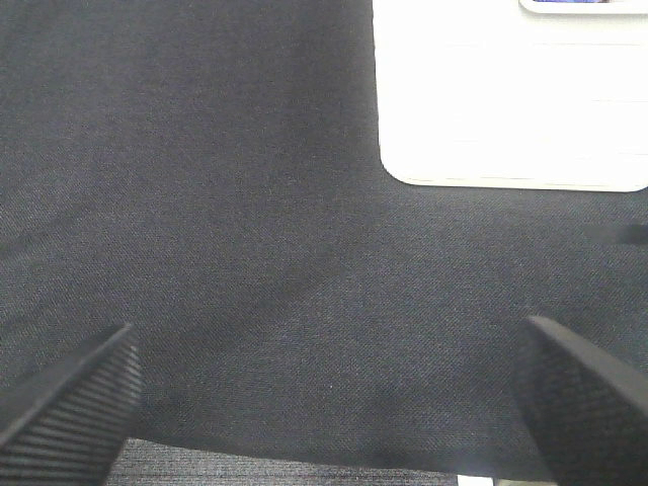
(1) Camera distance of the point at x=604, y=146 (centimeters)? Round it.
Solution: Roughly 33 centimeters from the viewpoint.
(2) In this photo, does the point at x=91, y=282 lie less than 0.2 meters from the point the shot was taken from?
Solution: no
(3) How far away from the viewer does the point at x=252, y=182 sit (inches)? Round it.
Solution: Roughly 16 inches.
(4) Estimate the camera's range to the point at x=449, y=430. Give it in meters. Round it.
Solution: Roughly 0.29 meters.
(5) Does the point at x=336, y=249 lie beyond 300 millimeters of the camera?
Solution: yes
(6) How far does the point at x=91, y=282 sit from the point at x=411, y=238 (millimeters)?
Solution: Straight line: 228 millimeters.
